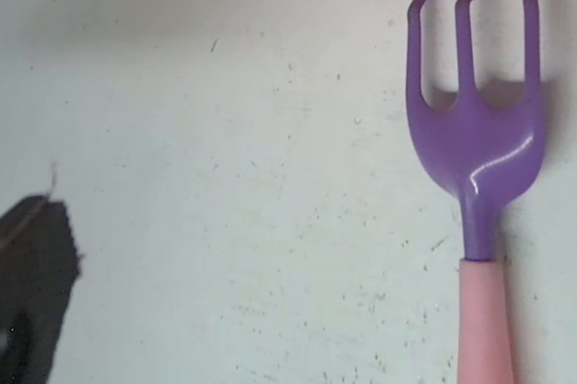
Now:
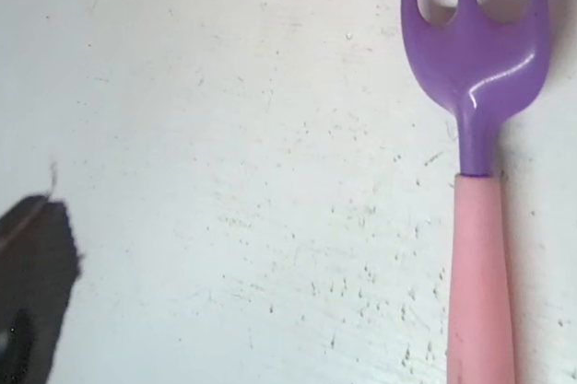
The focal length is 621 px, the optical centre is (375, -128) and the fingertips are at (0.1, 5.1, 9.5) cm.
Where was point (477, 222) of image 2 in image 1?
[482, 308]
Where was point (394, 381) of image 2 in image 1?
out of view
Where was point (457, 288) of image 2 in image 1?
[465, 375]
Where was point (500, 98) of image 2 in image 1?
[500, 182]
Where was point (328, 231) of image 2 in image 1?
[339, 318]
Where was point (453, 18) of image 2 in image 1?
[454, 104]
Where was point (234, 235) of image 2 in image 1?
[248, 324]
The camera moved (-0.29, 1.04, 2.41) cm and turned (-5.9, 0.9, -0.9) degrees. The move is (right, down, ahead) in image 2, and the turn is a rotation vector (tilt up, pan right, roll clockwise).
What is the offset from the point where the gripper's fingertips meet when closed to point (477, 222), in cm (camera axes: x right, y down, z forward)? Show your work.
In image 1: (482, 308)
Lens distortion: small
Corrected for the turn = (482, 308) rotated by (5.9, -0.9, 0.9) degrees = (460, 219)
Shift in x = 460 - 477 = -17 px
Pixels from centre = 460 - 375 = 85 px
Depth = (focal length · move right - pixels from centre · move ahead) / shift = (621 · (-0.29) - 85 · 2.41) / (-17) = (-180.09 - 204.85) / (-17) = -384.94 / (-17) = 22.6 cm
Right of the camera ≈ 3.7 cm
Down from the camera ≈ 11.9 cm
From the fingertips = (right, down, depth) - fingertips = (3.7, 11.9, 22.6) - (0.1, 5.1, 9.5) = (3.6, 6.8, 13.1) cm
Between the fingers? no
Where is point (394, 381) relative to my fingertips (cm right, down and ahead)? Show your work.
In image 1: out of view, so can't triangulate
Estimated depth ≈ 25.1 cm
Right of the camera ≈ 0.7 cm
Down from the camera ≈ 19.2 cm
From the fingertips = (right, down, depth) - fingertips = (0.7, 19.2, 25.1) - (0.1, 5.1, 9.5) = (0.6, 14.1, 15.6) cm
Between the fingers? no
